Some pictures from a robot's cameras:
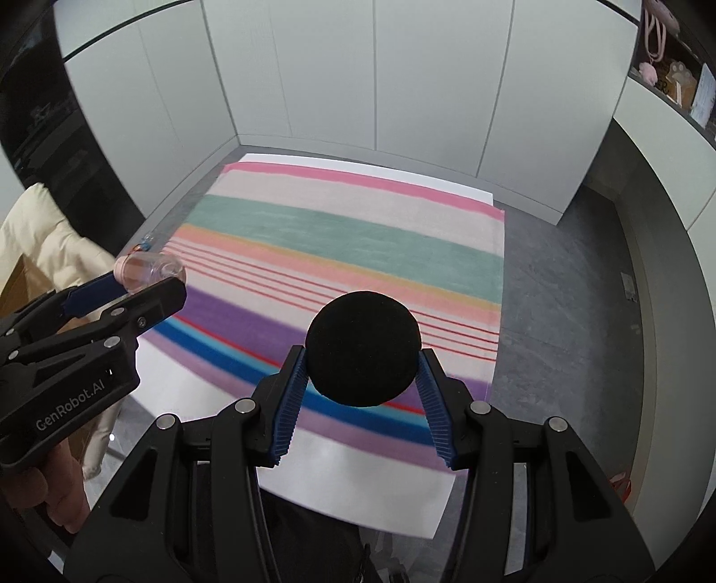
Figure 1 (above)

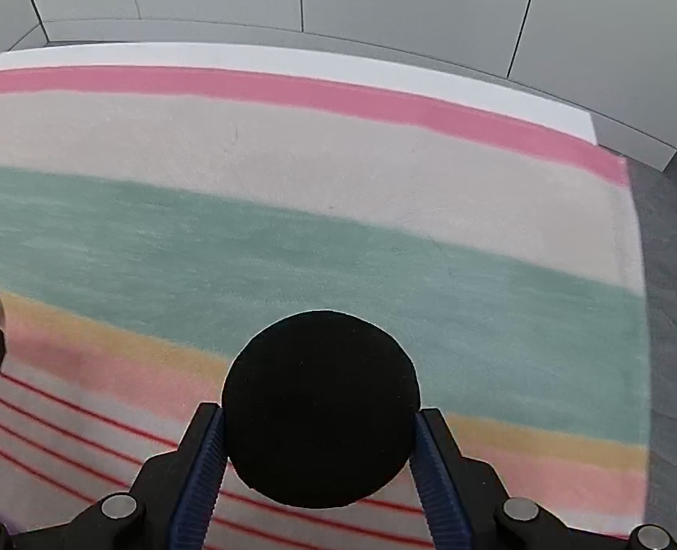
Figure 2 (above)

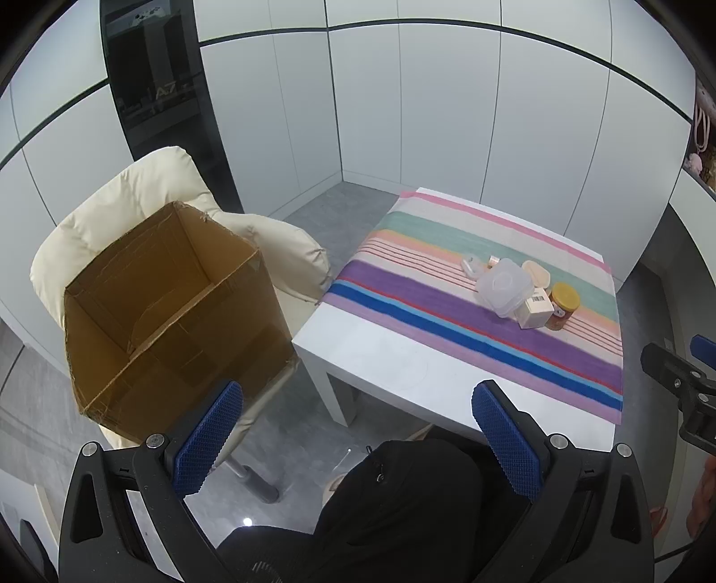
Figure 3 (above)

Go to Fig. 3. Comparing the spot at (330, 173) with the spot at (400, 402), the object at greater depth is the spot at (330, 173).
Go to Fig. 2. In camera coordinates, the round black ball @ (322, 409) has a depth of 4 in.
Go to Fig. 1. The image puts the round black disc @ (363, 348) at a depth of 5 in.
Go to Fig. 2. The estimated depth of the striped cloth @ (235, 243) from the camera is 9 in.
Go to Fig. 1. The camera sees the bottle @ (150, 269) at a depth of 5 in.
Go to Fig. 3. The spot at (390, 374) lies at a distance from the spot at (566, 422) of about 11 in.
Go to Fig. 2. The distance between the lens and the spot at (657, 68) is 29 in.
